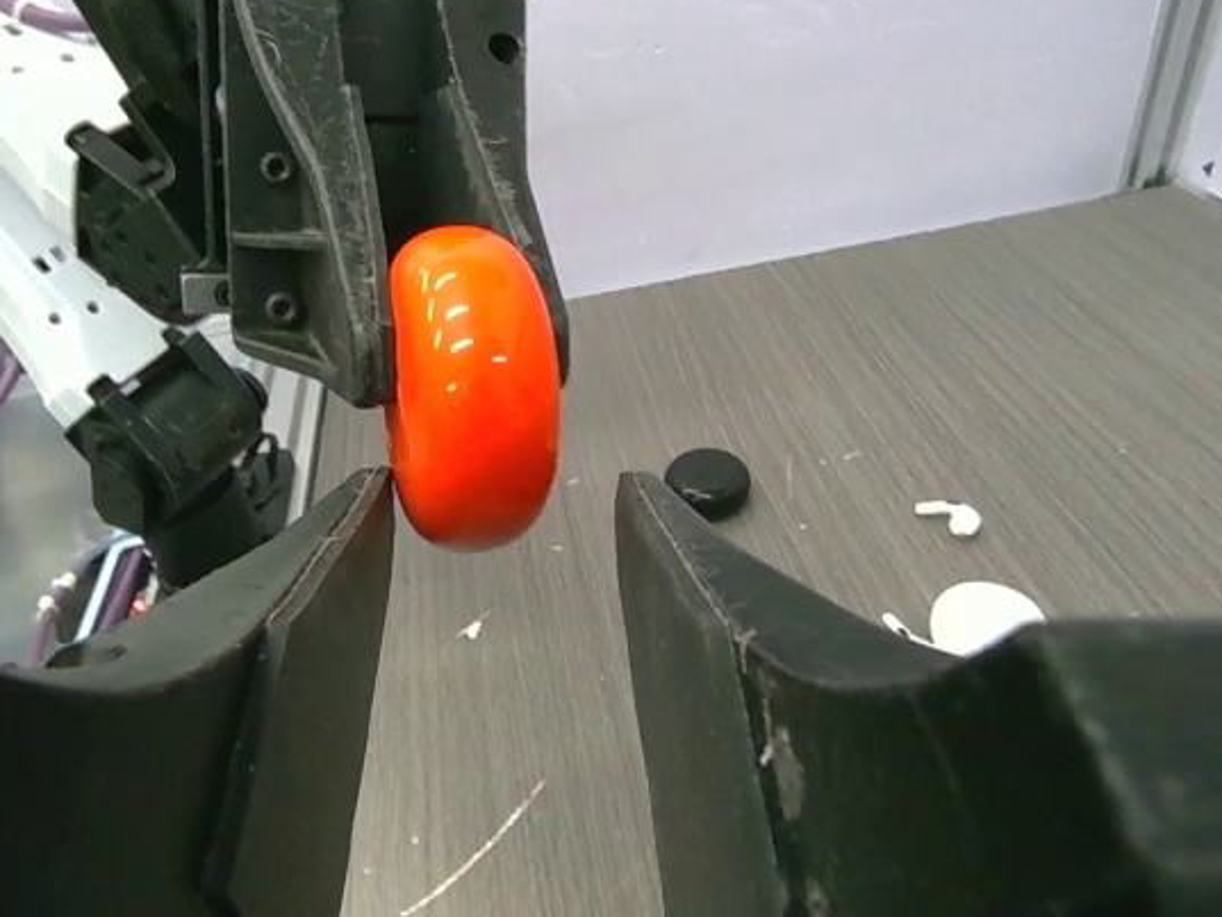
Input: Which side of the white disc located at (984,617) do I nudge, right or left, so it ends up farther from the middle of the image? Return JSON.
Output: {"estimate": "left"}
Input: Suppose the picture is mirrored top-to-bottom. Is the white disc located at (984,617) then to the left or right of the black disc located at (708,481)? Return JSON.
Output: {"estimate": "right"}
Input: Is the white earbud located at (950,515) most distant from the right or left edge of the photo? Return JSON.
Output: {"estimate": "left"}
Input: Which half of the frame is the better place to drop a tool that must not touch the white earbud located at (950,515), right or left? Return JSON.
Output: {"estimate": "left"}
